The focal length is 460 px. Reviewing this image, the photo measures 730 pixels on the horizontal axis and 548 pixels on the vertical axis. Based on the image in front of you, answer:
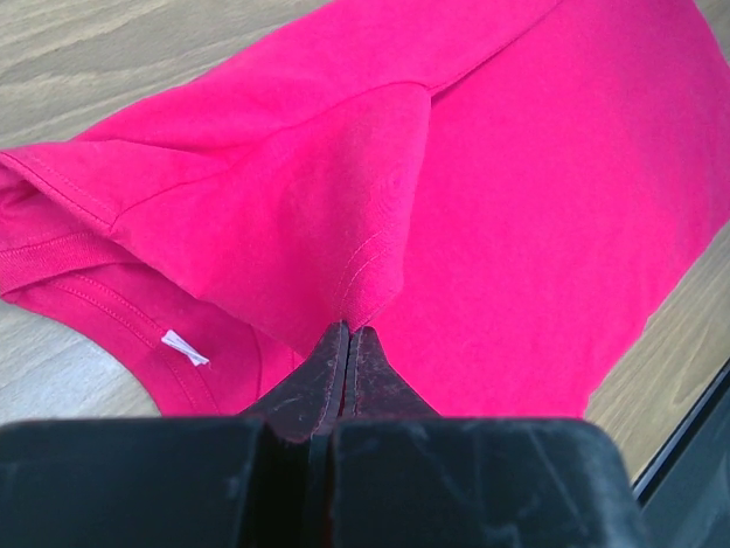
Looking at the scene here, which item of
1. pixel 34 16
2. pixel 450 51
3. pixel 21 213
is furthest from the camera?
pixel 450 51

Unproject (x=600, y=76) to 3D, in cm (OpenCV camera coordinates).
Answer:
(21.8, -18.3, 42.0)

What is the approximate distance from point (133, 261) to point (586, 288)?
0.333m

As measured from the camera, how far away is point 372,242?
19.6cm

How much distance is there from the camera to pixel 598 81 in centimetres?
41.7

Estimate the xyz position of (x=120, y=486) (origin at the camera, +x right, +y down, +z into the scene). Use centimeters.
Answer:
(-1.7, 1.5, 3.1)

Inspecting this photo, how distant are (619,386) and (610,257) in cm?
10.9

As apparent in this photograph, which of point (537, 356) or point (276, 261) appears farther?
point (537, 356)

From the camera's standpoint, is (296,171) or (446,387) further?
(446,387)

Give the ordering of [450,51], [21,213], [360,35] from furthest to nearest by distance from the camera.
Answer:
[450,51] → [360,35] → [21,213]

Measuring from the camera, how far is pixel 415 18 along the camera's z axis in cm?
34.7

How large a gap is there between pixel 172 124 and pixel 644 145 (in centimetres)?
41.0

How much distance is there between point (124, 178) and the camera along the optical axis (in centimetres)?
23.7

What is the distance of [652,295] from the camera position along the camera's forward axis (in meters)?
0.402

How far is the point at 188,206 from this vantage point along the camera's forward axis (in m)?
0.248

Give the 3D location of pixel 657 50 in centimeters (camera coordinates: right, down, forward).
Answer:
(29.5, -22.5, 45.7)

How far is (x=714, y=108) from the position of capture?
0.477 meters

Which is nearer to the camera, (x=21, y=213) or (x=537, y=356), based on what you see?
(x=21, y=213)

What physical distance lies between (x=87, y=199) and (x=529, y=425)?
0.817 feet

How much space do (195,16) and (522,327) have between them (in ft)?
1.016

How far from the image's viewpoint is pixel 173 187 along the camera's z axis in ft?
0.818

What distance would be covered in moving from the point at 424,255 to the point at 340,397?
0.796 ft

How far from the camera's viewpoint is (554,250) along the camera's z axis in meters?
0.366
